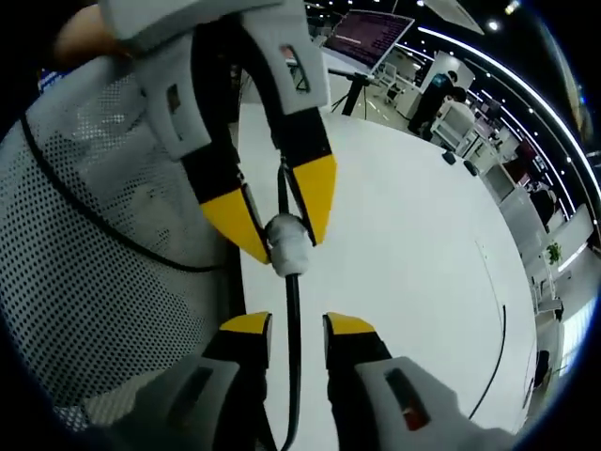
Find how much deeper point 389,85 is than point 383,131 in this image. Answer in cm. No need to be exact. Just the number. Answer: 253
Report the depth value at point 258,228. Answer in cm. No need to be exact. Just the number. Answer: 9
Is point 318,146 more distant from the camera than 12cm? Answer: no
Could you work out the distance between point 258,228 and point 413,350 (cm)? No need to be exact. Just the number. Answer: 27
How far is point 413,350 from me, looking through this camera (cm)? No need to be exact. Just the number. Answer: 20
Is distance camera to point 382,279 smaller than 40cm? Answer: yes
